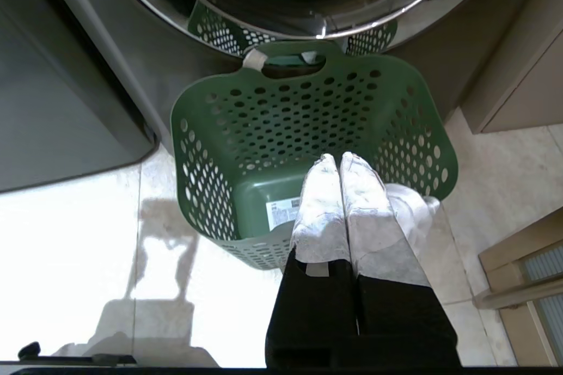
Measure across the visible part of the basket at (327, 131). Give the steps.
Actual size ~ 40.0 cm
Edge pixels: (177, 195), (428, 90)
Apparent size = sqrt((428 - 177)**2 + (195 - 90)**2) = 272 px
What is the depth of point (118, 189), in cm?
78.6
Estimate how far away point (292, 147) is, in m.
0.728
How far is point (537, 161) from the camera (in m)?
0.837
